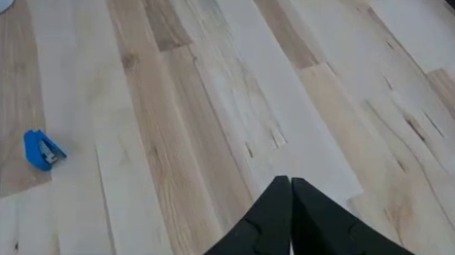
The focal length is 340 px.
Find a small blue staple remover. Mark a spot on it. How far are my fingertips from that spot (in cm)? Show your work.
Where the fingertips would meet: at (291, 189), depth ~ 10.9 cm
Small blue staple remover: at (44, 152), depth ~ 30.8 cm
Forward = object depth - fingertip depth = 30.8 - 10.9 = 19.9 cm
Right of the fingertips ~ -20.9 cm
Down from the fingertips ~ 0.0 cm
Total distance = sqrt(forward**2 + right**2 + down**2) = sqrt(19.9**2 + (-20.9)**2 + 0.0**2) = 28.9 cm
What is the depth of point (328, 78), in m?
0.36
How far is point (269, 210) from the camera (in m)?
0.08
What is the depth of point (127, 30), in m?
0.40
